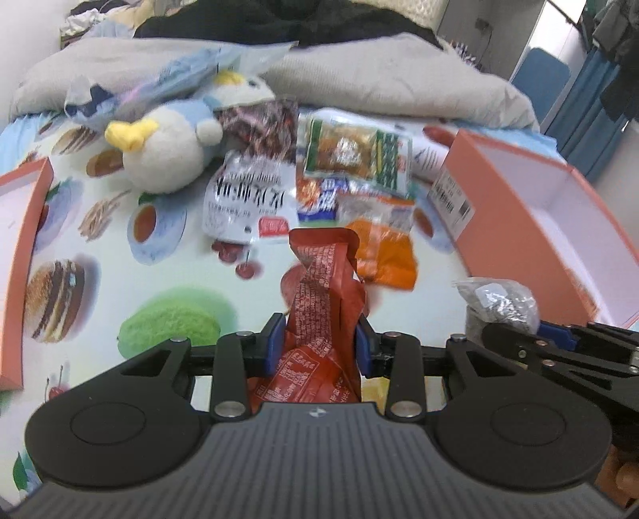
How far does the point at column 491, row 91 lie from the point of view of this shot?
23.2 in
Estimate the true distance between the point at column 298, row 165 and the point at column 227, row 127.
4.1 in
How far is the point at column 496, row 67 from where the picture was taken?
58.8 in
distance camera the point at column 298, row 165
14.2 in
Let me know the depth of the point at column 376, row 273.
11.5 in
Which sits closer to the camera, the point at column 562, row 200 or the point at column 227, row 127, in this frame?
The point at column 227, row 127
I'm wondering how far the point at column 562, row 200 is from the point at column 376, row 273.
18.5 in
